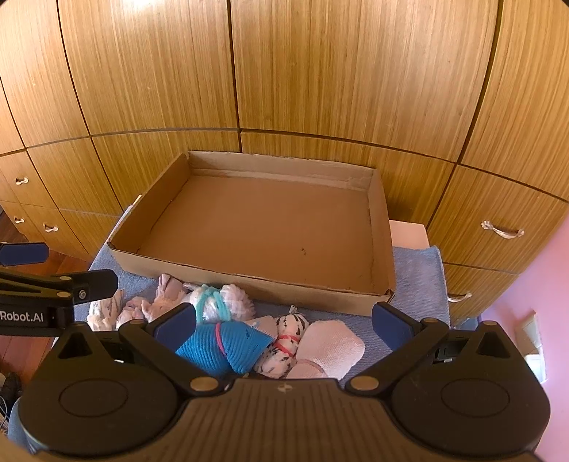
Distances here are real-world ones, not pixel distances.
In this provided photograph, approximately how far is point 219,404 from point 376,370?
3.9 cm

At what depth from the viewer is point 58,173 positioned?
1.695ft

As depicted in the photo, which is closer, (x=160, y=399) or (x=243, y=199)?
(x=160, y=399)

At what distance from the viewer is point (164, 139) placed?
409mm

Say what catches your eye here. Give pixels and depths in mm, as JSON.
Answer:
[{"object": "cardboard box", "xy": [245, 281], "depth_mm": 247}, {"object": "blue towel", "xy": [419, 274], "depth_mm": 297}]

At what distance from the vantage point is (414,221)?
0.437m

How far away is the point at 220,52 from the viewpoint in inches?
11.53

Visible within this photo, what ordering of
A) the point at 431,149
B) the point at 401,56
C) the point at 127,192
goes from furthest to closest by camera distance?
the point at 127,192 → the point at 431,149 → the point at 401,56

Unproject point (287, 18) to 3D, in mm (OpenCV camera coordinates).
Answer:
(3, -252, 249)

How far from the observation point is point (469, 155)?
1.040 feet

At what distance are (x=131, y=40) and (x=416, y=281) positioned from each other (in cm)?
51.2

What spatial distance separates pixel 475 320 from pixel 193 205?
823 millimetres

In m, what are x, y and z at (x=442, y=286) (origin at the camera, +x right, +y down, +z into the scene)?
(0.189, 0.065, 0.282)

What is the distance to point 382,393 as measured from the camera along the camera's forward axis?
5.2cm

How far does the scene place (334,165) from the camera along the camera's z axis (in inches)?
15.33

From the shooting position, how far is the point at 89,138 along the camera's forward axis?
0.426m

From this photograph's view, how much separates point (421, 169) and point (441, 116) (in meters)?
0.091

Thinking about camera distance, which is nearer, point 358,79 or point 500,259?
point 358,79
